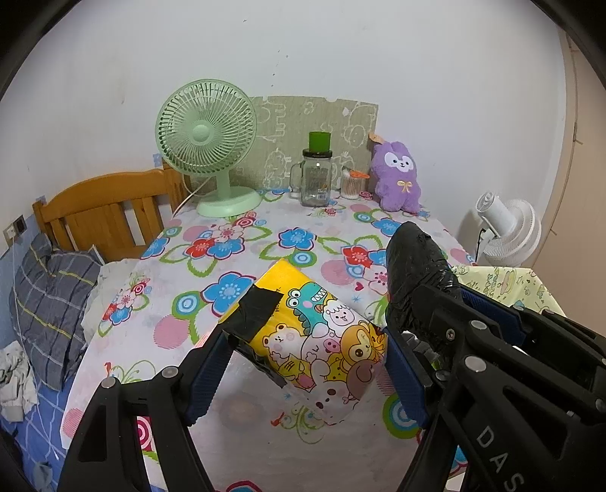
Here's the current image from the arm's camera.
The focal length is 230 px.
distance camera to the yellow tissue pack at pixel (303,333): 98 mm
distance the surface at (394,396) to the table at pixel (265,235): 362 mm
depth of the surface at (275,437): 175 mm
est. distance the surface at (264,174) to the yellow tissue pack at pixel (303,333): 634 mm
